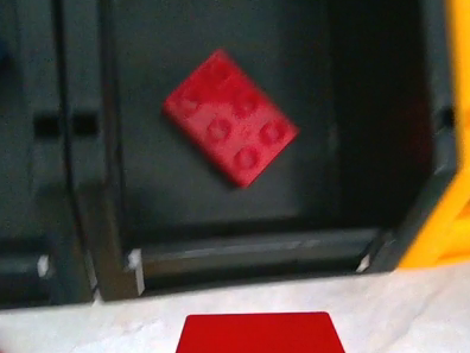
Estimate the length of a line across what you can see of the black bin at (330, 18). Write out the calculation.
Physical size ≈ 11.6 cm
Edge pixels: (69, 118), (450, 94)
Size in pixels = √((450 − 69)² + (118 − 94)²) = 382 px
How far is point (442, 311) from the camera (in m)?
0.241
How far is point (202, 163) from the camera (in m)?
0.207
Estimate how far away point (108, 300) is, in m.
0.166
